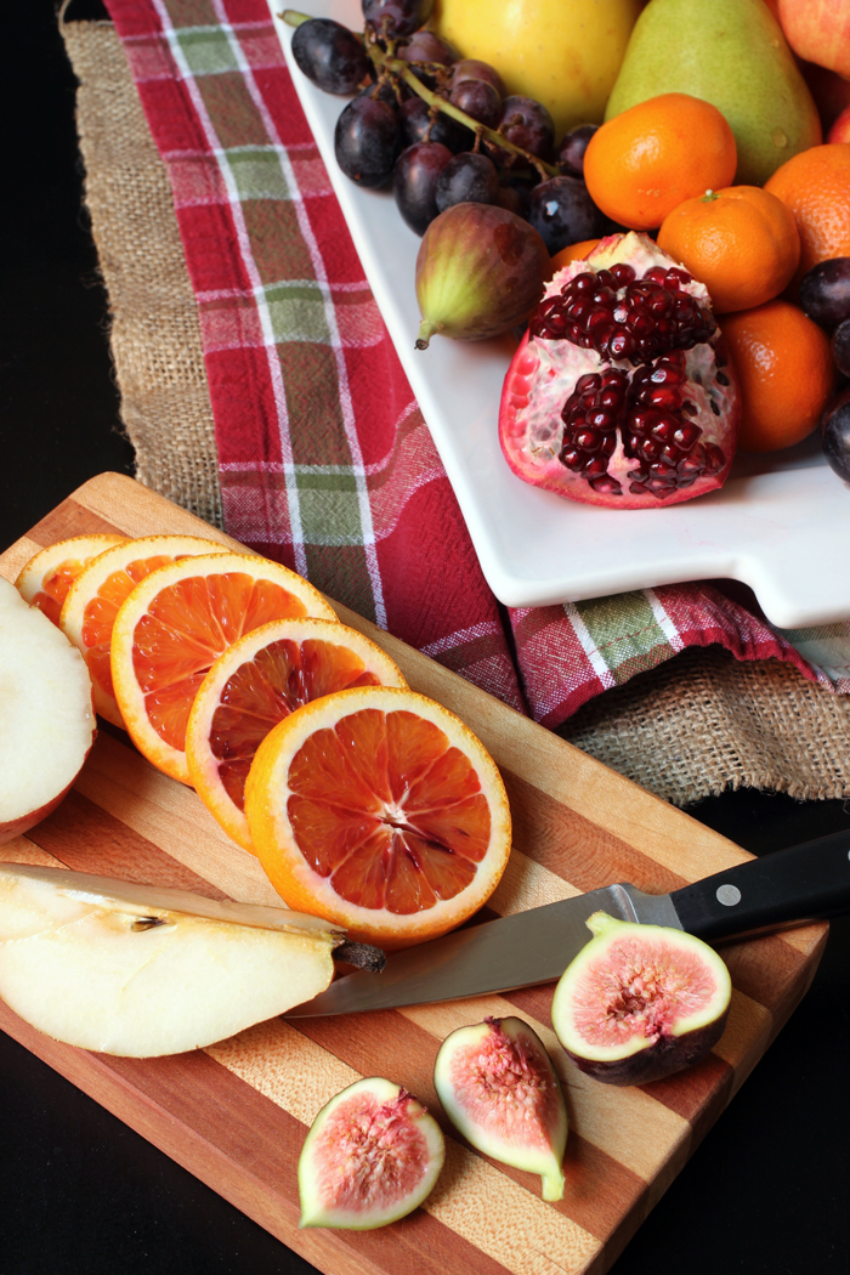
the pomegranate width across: 8 cm
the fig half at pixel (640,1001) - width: 4 cm
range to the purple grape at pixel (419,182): 49 cm
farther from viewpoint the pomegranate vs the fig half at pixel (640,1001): The pomegranate
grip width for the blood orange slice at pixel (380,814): 7 cm
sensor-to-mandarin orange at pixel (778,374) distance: 46 cm
